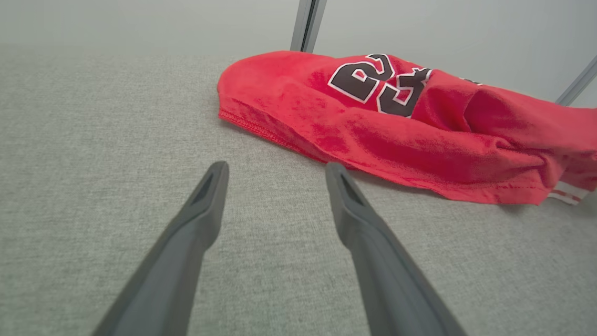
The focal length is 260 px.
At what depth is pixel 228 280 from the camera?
5.02 inches

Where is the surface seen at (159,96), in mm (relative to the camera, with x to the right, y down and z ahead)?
(-125, -64, 221)

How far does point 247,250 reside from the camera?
0.139 meters

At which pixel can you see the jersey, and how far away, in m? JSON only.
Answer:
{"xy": [317, 118], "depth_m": 0.209}

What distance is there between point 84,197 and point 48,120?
0.294 ft

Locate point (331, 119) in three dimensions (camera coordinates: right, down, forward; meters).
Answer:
(0.026, -0.039, 0.205)

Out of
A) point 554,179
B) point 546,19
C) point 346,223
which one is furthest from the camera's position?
point 546,19

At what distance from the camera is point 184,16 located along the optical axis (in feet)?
1.761

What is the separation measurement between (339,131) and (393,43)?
640 millimetres

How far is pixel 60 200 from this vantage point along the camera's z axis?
13.3 cm

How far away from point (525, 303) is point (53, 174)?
11.52 inches

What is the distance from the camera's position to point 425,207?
0.618 feet

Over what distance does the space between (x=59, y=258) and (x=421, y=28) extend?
2.762ft

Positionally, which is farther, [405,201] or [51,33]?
[51,33]

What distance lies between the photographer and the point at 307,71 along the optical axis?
0.262m

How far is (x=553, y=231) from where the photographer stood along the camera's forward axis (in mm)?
203

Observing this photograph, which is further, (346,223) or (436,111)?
(436,111)

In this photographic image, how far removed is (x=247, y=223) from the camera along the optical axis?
0.149 meters
